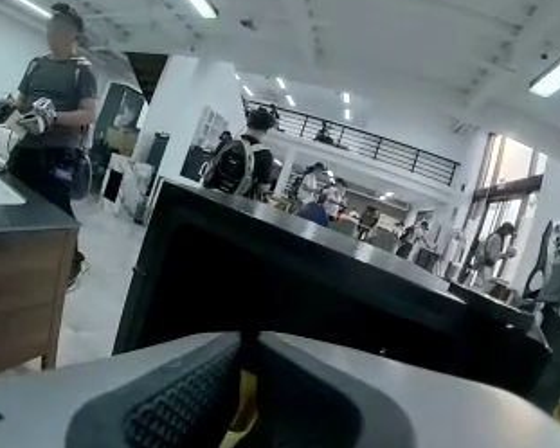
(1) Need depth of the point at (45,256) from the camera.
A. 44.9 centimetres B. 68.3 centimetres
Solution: B
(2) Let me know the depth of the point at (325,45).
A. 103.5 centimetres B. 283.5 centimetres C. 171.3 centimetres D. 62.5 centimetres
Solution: B
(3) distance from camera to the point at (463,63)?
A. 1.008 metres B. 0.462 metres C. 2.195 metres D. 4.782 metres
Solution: C
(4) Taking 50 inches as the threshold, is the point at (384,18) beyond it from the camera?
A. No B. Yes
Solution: B
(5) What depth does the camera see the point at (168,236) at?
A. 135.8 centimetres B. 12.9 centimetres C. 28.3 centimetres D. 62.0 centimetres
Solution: C
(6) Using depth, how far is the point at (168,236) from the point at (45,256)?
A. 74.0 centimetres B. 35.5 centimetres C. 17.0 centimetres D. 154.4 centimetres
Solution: A
